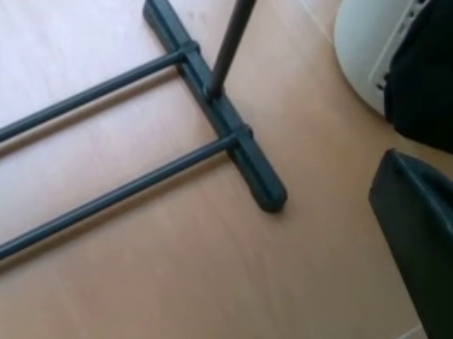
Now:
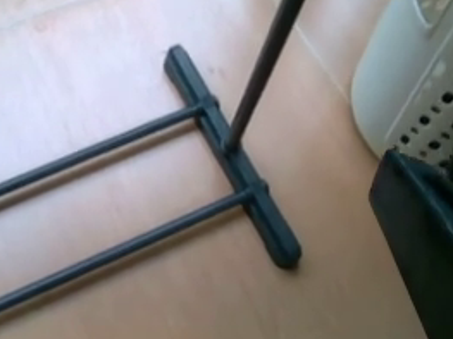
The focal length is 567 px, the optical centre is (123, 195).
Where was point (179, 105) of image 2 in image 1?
[160, 52]
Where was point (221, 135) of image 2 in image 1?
[203, 80]
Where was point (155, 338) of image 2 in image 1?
[144, 286]
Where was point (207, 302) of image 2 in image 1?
[194, 249]
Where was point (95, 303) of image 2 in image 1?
[82, 255]
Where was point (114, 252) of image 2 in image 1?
[99, 203]
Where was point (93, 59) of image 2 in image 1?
[70, 8]
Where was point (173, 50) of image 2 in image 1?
out of view
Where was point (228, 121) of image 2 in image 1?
[209, 66]
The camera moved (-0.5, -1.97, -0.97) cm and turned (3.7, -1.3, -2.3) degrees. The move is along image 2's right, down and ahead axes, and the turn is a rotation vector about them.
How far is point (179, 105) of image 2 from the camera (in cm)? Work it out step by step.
Same point in image 1: (160, 52)
Lens distortion: small
Without the rotation = (160, 52) rotated by (-3.7, 1.3, 2.3) degrees = (177, 92)
Shift in y = 92 - 105 = -13 px
Pixels from centre = 92 - 195 = -103 px
Depth = (focal length * move down - pixels from centre * move ahead) / shift = (567 * (-1.97) - (-103) * (-0.97)) / (-13) = (-1116.99 - 99.91) / (-13) = -1216.9 / (-13) = 93.6 cm
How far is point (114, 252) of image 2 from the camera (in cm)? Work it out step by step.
Same point in image 1: (99, 203)
Lens distortion: small
Without the rotation = (99, 203) rotated by (-3.7, 1.3, 2.3) degrees = (111, 239)
Shift in y = 239 - 252 = -13 px
Pixels from centre = 239 - 195 = 44 px
Depth = (focal length * move down - pixels from centre * move ahead) / shift = (567 * (-1.97) - 44 * (-0.97)) / (-13) = (-1116.99 - (-42.68)) / (-13) = -1074.31 / (-13) = 82.6 cm
